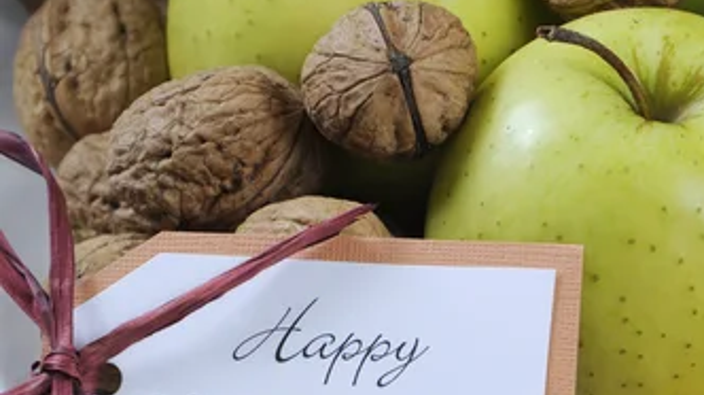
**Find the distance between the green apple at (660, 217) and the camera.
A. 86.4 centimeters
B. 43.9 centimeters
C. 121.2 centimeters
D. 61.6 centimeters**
B. 43.9 centimeters

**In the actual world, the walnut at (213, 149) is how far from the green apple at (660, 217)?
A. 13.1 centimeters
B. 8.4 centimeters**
B. 8.4 centimeters

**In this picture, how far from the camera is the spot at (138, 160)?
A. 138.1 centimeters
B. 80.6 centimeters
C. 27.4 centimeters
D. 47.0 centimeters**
D. 47.0 centimeters

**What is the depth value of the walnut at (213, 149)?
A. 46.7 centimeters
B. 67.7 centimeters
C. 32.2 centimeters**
A. 46.7 centimeters

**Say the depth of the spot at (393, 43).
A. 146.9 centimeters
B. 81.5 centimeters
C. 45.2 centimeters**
C. 45.2 centimeters

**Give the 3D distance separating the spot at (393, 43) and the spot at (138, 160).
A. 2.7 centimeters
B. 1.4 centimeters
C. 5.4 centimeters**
C. 5.4 centimeters

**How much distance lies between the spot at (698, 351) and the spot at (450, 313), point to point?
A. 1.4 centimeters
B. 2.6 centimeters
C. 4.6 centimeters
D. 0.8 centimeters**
C. 4.6 centimeters

